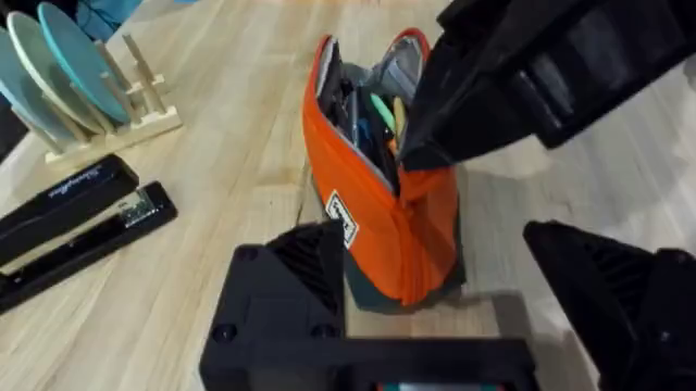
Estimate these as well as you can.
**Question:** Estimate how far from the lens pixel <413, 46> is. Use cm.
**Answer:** 32 cm

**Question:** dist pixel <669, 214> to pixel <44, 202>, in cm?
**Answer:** 45 cm

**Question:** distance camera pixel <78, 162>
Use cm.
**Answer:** 38 cm

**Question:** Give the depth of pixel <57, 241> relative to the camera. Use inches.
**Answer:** 11 in

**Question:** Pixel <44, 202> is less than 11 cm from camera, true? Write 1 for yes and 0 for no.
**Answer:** 0

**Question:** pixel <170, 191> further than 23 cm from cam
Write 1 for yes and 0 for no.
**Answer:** 1

